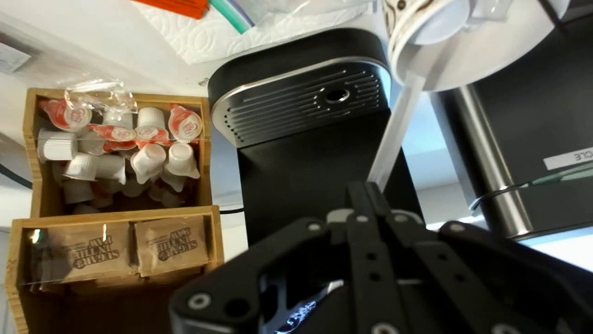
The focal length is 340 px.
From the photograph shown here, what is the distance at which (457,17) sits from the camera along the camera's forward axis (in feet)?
0.596

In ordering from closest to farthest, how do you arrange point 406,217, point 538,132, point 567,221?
point 406,217, point 567,221, point 538,132

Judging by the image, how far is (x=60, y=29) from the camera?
0.272 meters

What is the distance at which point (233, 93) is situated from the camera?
13.06 inches

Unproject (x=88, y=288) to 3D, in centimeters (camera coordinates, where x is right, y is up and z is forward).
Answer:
(-21.3, -12.2, 34.5)

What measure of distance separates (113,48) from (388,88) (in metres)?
0.275

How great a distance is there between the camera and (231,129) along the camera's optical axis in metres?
0.398

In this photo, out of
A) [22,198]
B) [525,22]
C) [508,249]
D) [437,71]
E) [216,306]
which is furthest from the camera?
[22,198]

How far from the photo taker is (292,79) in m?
0.326

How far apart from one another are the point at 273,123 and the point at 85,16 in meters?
0.203

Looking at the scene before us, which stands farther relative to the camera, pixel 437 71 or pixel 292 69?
pixel 292 69

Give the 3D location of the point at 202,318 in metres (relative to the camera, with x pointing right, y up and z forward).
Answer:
(-0.023, -0.036, 0.081)

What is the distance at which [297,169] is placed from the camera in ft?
1.386

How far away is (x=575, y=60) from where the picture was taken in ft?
1.237

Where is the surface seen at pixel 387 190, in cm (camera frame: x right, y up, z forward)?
(10.1, -2.6, 38.4)

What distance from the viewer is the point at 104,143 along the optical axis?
375 millimetres

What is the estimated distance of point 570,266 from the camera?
100 mm

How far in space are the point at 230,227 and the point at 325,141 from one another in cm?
67.9

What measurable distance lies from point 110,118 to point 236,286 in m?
0.333

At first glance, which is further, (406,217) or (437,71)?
(437,71)

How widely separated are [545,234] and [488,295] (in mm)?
332

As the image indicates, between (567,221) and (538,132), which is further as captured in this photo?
(538,132)

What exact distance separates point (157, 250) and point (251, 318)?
10.80 inches
